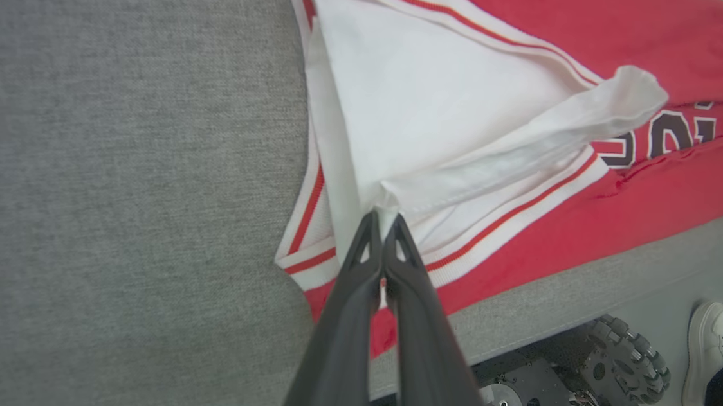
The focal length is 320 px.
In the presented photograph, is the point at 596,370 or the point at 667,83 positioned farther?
the point at 596,370

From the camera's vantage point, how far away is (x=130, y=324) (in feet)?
0.383

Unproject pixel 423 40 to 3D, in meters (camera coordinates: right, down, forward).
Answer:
(0.027, -0.070, 0.132)

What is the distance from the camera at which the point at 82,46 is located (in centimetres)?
10.7

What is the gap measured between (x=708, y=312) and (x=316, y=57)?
1094 mm

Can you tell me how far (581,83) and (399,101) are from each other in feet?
0.320

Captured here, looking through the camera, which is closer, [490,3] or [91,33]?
[91,33]

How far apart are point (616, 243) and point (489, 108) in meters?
0.117

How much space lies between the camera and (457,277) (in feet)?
0.463

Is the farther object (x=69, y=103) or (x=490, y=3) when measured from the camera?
(x=490, y=3)

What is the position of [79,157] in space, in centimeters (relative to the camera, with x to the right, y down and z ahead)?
(-9.8, -1.6, 10.8)

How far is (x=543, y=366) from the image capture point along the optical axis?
0.424 m

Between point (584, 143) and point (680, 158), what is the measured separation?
0.103 meters

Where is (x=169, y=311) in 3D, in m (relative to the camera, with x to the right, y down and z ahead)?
(-0.073, 0.042, 0.120)

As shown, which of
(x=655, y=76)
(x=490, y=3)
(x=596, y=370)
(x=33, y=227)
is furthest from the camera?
(x=596, y=370)

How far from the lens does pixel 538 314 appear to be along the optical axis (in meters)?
0.177

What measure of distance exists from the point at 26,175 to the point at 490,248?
182 mm

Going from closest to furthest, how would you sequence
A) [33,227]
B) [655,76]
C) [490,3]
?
[33,227], [490,3], [655,76]

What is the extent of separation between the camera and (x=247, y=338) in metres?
0.130

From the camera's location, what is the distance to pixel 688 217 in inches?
7.52

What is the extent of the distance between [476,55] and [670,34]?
0.151 metres

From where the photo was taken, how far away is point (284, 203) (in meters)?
0.128

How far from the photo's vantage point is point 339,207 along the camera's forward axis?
0.415ft
